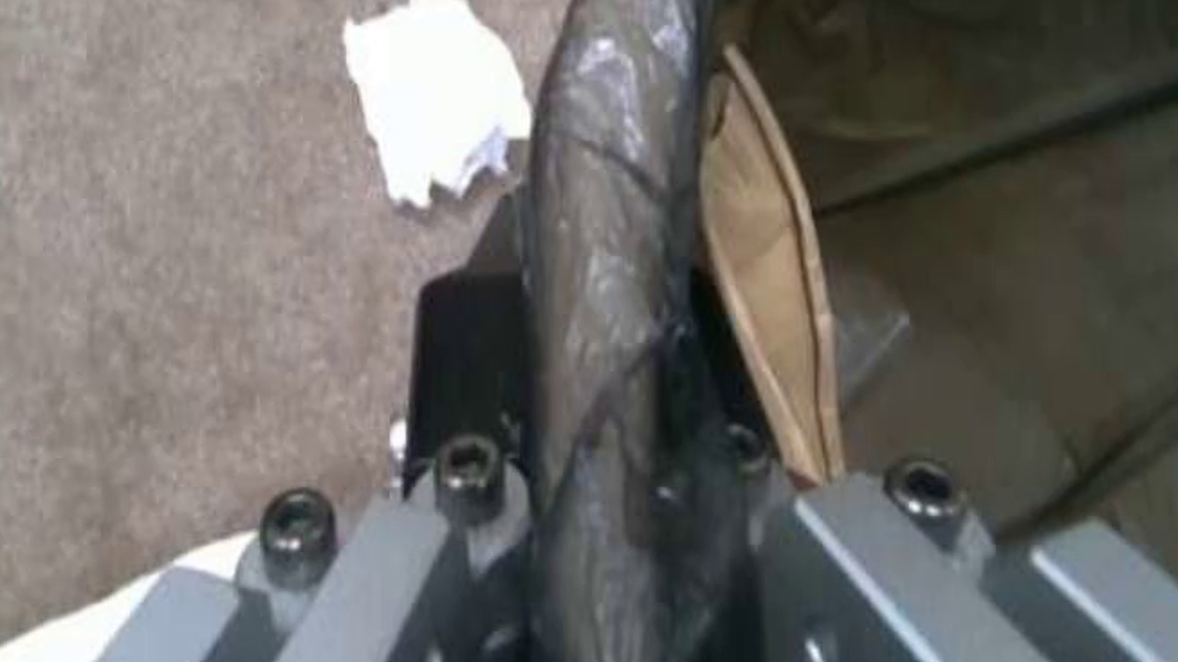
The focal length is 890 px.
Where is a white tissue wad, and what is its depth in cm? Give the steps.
Pixel: (432, 71)
Edges: (410, 2), (469, 182)
Size in pixels = √((469 − 410)² + (182 − 2)²) = 189 px
Actual size ≈ 10.6 cm
Distance from the camera = focal length × actual size / size in pixels = 890 × 10.6 / 189 = 49.9 cm
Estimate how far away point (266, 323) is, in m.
0.464
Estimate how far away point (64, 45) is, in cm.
51.1
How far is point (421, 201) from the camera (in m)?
0.484
